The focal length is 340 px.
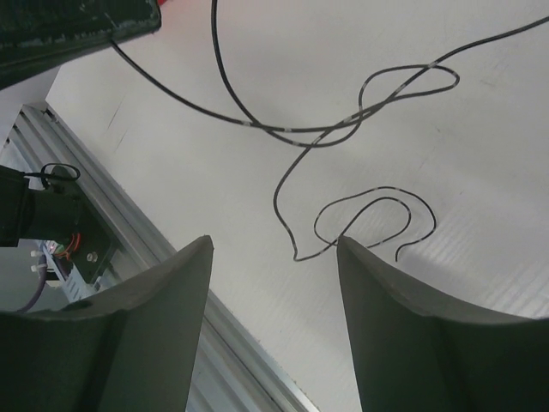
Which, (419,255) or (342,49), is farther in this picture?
(342,49)

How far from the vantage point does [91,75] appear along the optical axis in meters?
0.513

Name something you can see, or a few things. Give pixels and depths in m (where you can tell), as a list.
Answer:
- cable [375, 201]
- aluminium rail [129, 232]: 0.403 m

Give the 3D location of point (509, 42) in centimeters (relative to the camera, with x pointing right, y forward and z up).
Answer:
(16.4, 23.2, 11.8)

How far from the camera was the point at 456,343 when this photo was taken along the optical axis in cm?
5.2

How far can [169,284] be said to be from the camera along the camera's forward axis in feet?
0.306

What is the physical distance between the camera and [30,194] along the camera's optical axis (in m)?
0.391

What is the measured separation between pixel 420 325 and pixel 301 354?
226mm

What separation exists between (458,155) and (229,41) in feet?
0.890

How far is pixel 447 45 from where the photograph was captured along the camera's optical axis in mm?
253

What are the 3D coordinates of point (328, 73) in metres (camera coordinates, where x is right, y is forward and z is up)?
(0.048, 0.300, 0.124)

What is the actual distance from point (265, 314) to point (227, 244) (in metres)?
0.077

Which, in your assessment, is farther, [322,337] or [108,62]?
[108,62]

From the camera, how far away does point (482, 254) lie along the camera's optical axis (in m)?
0.219

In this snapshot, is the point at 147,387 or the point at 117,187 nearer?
the point at 147,387

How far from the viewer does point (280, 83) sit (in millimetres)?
326

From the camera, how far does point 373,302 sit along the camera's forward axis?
3.75 inches

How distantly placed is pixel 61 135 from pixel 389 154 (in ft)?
1.686
